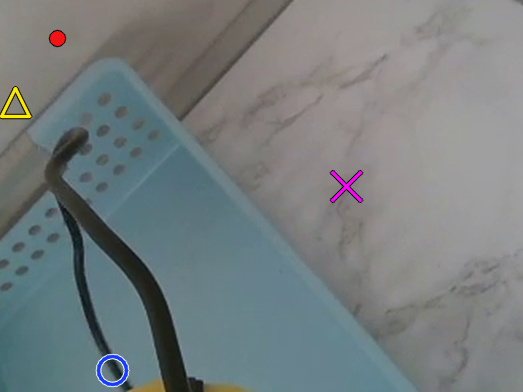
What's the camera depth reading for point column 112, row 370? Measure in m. approx. 0.35m
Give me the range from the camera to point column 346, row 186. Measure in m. approx. 0.33m
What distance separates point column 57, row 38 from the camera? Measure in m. approx. 0.33m
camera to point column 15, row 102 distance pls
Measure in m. approx. 0.34m
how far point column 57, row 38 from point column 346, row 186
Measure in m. approx. 0.18m
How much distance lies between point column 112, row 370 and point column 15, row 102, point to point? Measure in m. approx. 0.16m
